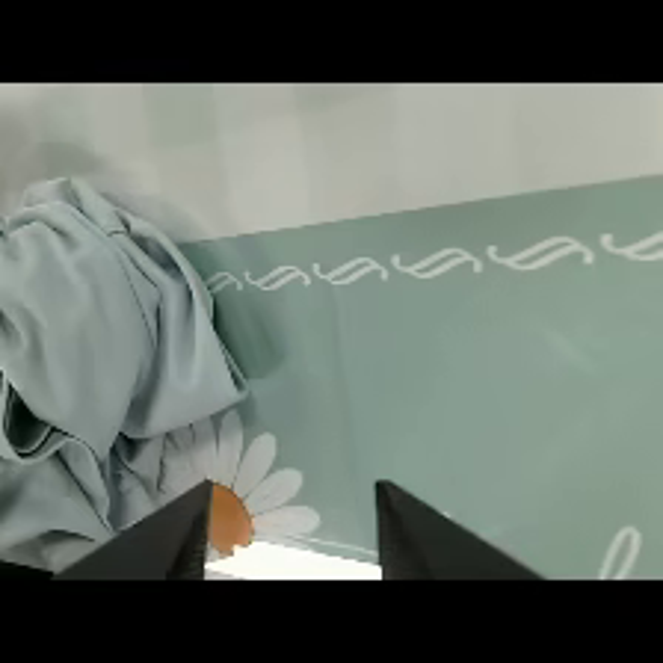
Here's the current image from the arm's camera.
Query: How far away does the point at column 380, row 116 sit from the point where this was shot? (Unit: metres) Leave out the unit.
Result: 0.234
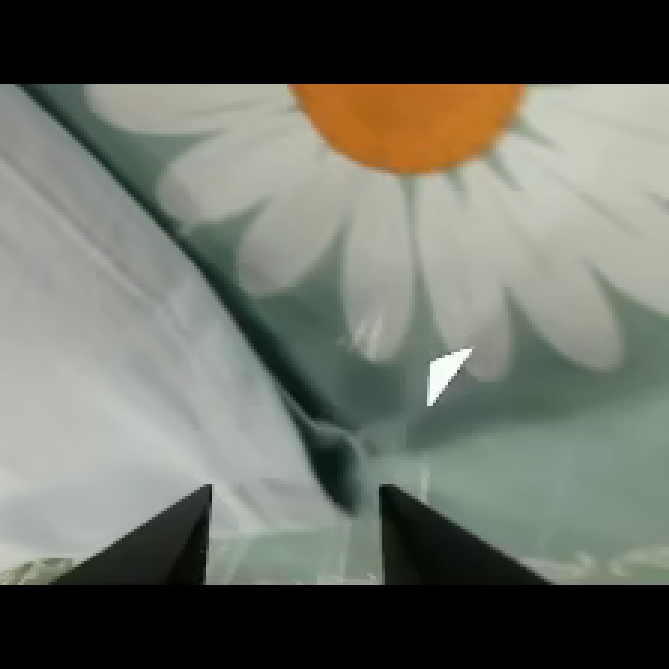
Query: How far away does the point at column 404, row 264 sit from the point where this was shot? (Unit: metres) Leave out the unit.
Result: 0.140
